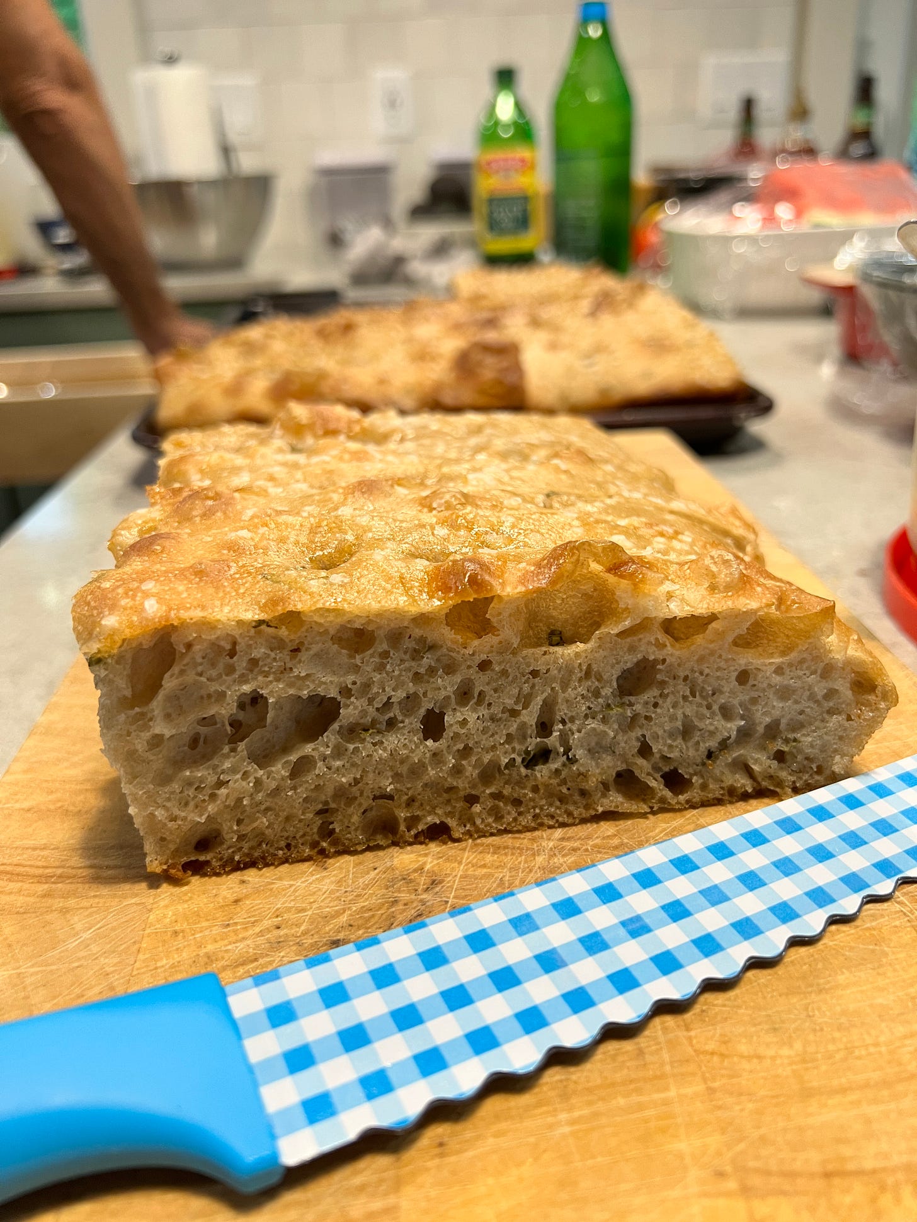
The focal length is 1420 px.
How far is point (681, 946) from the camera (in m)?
1.017
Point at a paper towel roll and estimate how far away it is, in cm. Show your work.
Pixel: (175, 121)
Opposite edges: (163, 63), (187, 177)
Apparent size = sqrt((187 - 163)^2 + (177 - 63)^2) = 116 px
Physical size ≈ 20.0 cm
Distance from the camera = focal length * physical size / apparent size = 1420 * 20.0 / 116 = 244.8 cm
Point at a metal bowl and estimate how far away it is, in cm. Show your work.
Pixel: (205, 219)
Opposite edges: (145, 227), (266, 209)
Apparent size = sqrt((266 - 145)^2 + (227 - 209)^2) = 122 px
Physical size ≈ 20.5 cm
Distance from the camera = focal length * physical size / apparent size = 1420 * 20.5 / 122 = 238.6 cm
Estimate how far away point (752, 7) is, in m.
2.704
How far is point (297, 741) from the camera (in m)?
1.105
